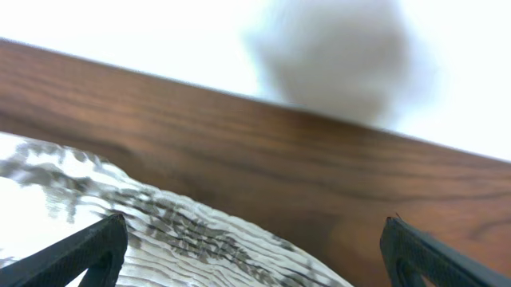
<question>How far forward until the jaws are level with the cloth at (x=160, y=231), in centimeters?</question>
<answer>~2.6 cm</answer>
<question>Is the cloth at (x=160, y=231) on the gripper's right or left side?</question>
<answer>left</answer>
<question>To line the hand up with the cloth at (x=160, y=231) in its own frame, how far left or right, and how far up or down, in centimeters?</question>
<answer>left: 4.6 cm / down: 2.3 cm</answer>
